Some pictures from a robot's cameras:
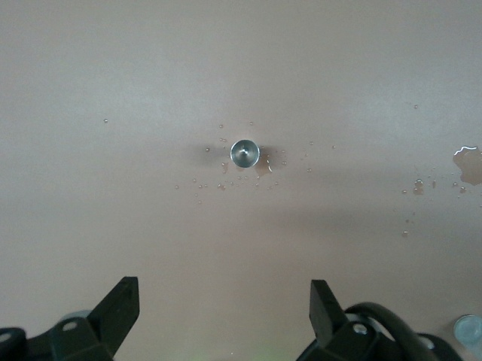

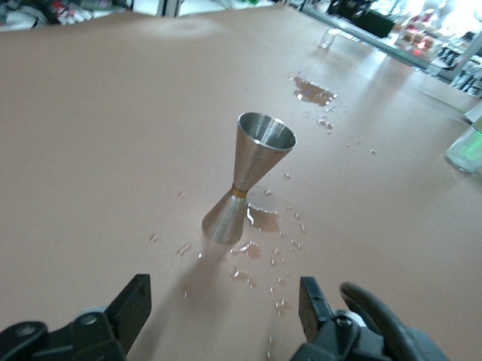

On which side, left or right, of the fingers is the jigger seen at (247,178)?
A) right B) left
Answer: A
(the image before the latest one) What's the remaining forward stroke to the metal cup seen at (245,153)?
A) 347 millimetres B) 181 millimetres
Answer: A
